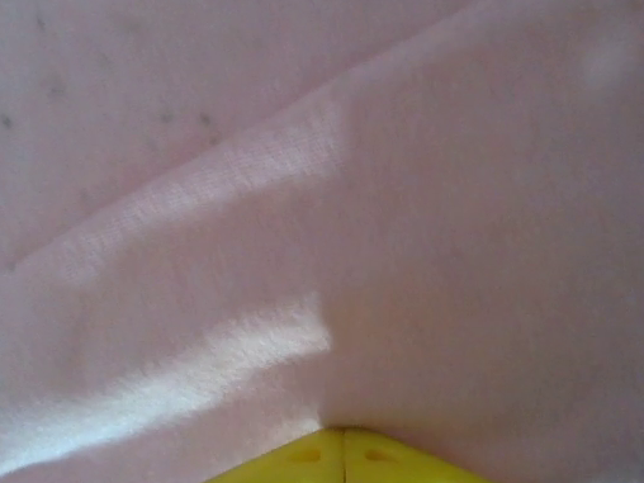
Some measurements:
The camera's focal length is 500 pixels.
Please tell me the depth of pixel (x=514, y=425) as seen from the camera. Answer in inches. roughly 3.0 in
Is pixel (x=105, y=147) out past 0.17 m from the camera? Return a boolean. false
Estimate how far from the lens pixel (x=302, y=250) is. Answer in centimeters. roughly 8.0 cm
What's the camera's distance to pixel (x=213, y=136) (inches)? roughly 3.1 in
